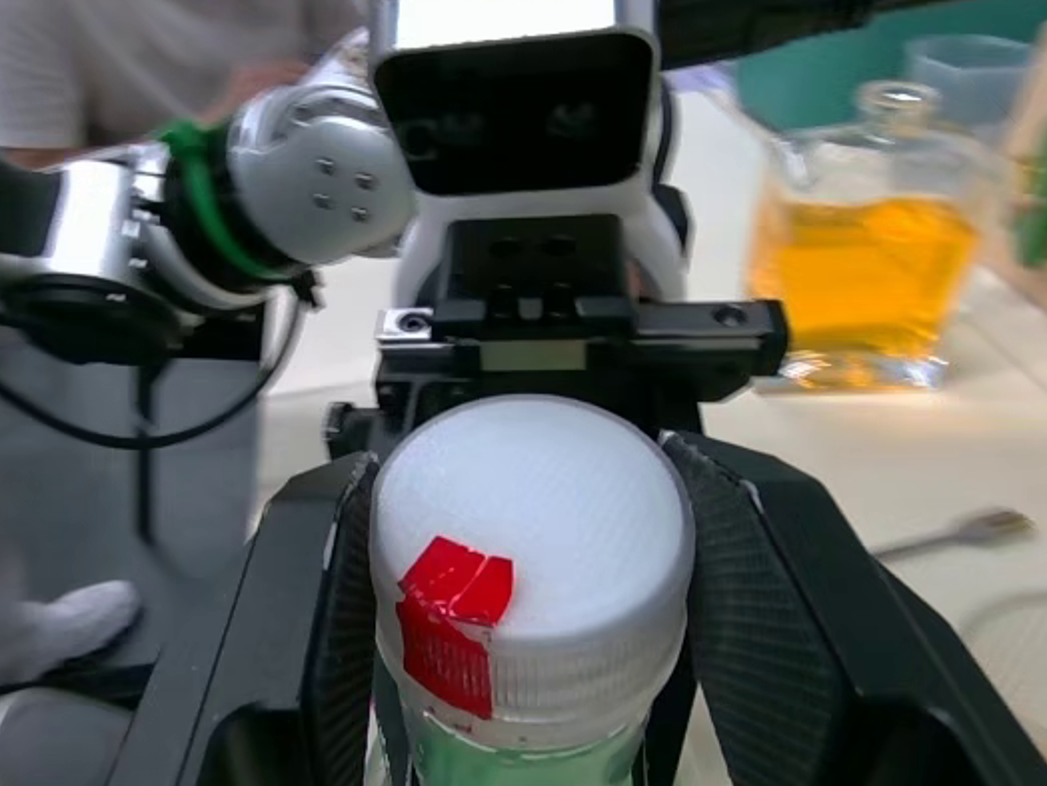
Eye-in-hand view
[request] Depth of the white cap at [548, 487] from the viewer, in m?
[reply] 0.089 m.
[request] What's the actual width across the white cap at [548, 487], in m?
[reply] 0.033 m.
